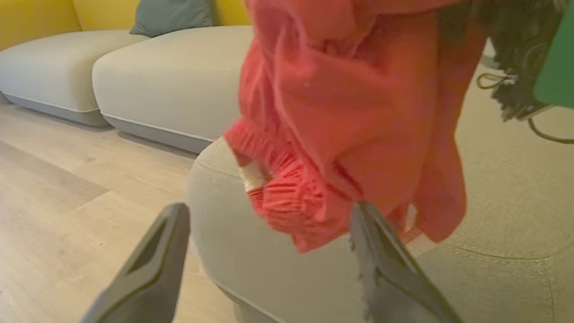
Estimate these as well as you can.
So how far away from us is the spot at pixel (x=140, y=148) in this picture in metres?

It's about 1.62 m away.

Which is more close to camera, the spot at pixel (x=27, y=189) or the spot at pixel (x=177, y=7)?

The spot at pixel (x=27, y=189), it seems.

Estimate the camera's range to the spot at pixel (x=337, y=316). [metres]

About 0.50 m.

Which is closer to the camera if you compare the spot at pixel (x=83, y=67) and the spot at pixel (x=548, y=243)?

The nearer one is the spot at pixel (x=548, y=243).

